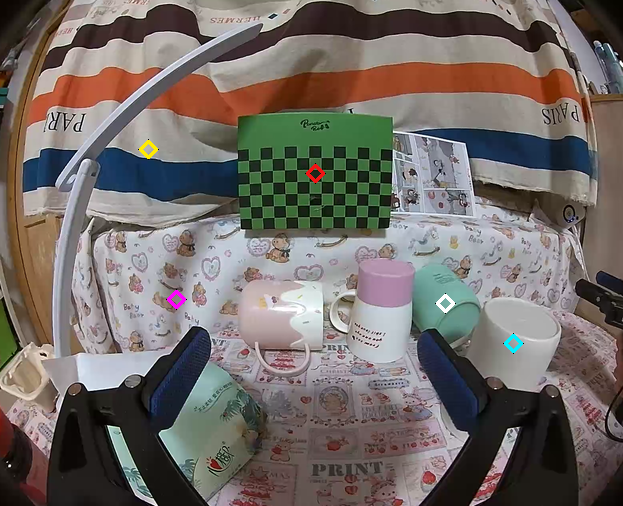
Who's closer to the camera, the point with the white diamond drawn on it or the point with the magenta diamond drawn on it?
point with the white diamond drawn on it
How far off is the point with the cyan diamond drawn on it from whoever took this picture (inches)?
4.4
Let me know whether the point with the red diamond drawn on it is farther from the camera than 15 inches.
no
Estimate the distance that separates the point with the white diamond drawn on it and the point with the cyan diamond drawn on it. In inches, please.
5.4
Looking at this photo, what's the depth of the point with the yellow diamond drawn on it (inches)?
10.9
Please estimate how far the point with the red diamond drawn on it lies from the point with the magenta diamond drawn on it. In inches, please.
10.6
